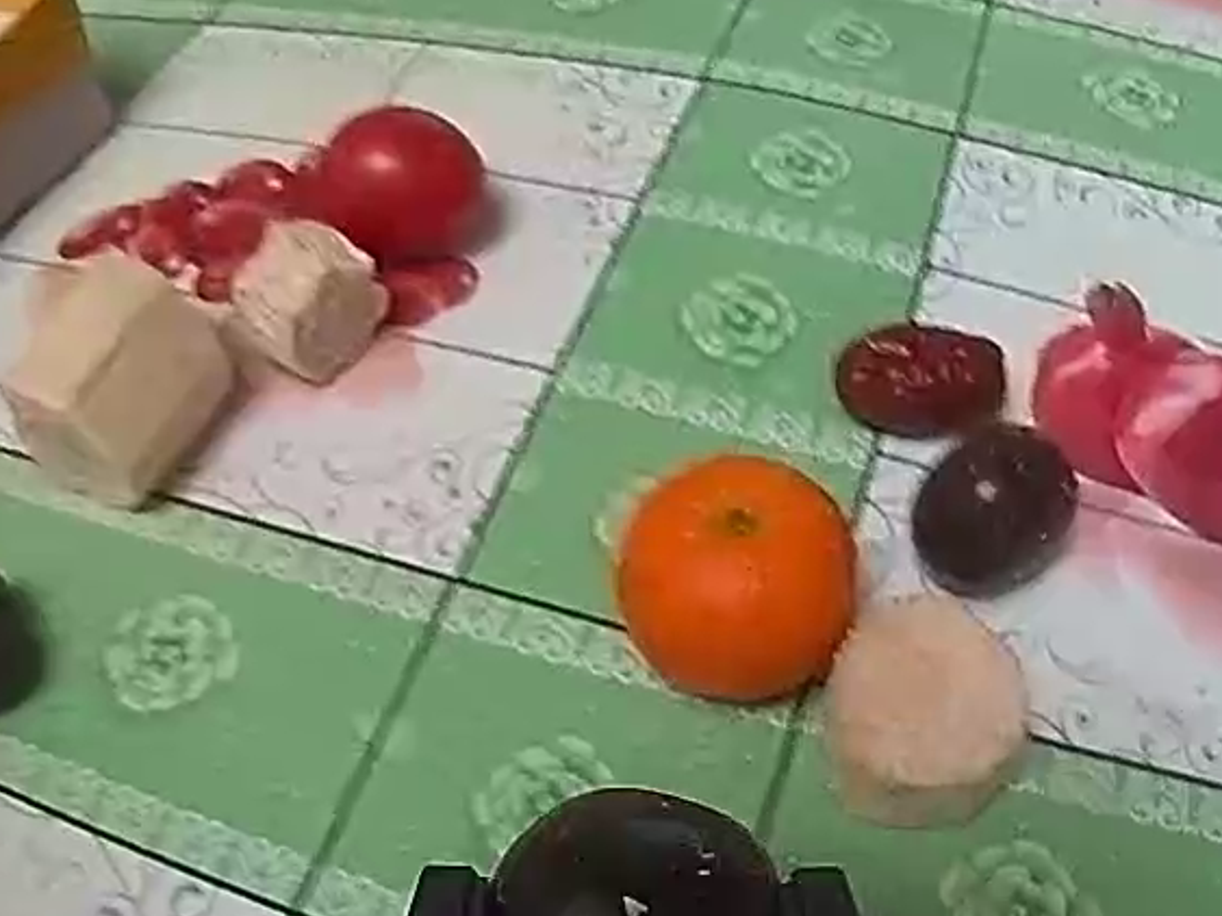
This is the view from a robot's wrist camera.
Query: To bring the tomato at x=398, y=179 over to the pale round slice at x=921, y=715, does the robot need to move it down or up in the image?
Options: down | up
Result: down
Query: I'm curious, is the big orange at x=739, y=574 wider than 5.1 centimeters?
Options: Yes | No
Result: No
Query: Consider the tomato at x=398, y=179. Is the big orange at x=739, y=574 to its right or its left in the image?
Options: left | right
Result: right
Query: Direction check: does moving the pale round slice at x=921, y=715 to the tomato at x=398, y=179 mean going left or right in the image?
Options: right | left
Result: left
